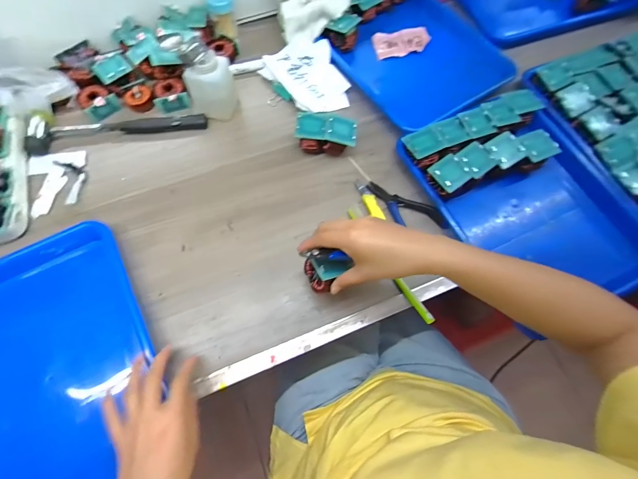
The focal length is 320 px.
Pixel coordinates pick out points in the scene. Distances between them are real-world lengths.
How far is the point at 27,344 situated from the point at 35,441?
123 mm

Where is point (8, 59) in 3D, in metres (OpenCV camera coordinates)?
(-0.492, -0.286, 0.512)

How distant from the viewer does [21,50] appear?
0.512m

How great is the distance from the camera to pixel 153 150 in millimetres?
510

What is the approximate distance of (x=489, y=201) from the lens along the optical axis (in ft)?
1.593

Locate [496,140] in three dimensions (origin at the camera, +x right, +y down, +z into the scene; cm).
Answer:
(26.1, -14.5, 47.4)

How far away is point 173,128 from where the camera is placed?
52.0cm

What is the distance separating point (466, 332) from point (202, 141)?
0.681m

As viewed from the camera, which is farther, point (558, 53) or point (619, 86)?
point (558, 53)

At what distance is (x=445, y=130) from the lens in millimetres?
471

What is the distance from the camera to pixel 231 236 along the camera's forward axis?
1.507 ft

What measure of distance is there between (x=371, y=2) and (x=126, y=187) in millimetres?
542

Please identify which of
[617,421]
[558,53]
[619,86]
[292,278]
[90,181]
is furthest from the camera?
[558,53]

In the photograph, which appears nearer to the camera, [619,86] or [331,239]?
[331,239]

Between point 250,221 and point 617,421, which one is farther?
point 250,221

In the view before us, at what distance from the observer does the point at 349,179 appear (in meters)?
0.493

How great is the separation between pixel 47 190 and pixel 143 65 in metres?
0.249

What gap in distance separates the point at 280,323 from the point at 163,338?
0.149 metres

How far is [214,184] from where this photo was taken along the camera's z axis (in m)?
0.493

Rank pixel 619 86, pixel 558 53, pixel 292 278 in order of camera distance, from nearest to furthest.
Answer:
1. pixel 292 278
2. pixel 619 86
3. pixel 558 53

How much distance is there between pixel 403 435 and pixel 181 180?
446mm

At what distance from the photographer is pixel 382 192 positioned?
1.553ft

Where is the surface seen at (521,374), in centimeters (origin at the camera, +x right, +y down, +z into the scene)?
(42.7, 28.4, 68.0)
